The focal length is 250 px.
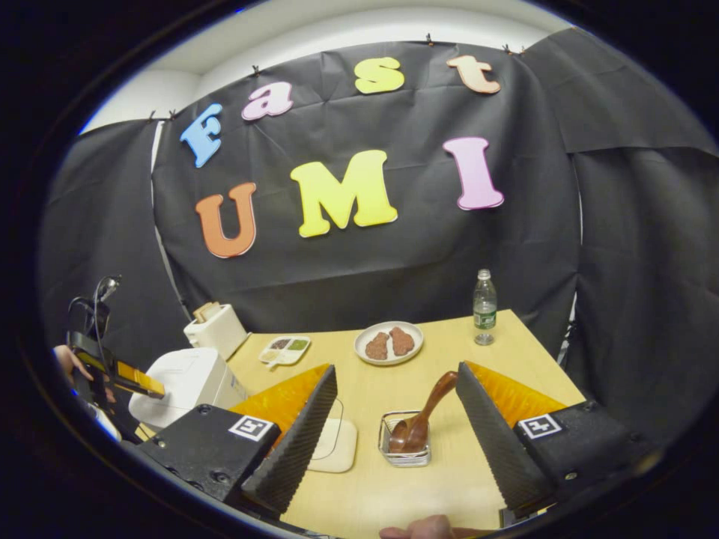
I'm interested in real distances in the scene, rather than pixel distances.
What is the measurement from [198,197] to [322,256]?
0.658 metres

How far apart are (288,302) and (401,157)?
28.92 inches

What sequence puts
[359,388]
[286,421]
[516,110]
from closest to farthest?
[286,421] → [359,388] → [516,110]

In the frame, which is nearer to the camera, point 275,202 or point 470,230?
point 470,230

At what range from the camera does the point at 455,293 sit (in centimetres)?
81.5

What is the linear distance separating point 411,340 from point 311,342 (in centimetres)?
33.0

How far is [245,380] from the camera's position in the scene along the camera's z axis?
0.580 meters

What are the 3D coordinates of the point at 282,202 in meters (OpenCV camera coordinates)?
(-0.293, -0.282, 0.843)

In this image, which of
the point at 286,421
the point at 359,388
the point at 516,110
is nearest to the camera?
the point at 286,421

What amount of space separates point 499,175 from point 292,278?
2.851ft

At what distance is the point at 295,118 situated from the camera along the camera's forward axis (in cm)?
76.4

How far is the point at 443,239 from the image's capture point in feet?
2.533

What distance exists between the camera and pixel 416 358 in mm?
565

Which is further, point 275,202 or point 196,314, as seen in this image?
point 275,202

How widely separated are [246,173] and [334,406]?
95.5cm

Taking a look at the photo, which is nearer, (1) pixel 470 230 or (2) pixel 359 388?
(2) pixel 359 388

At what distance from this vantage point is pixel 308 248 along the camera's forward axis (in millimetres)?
863

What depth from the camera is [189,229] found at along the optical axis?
85.4cm

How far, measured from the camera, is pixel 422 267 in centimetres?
80.8

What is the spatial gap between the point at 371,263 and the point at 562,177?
2.776 feet

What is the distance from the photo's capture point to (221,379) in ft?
1.264

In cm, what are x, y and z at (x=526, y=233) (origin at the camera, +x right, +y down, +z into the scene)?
(60.1, -15.6, 71.5)

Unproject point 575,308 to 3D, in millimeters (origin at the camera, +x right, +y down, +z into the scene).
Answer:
(914, 187, 711)
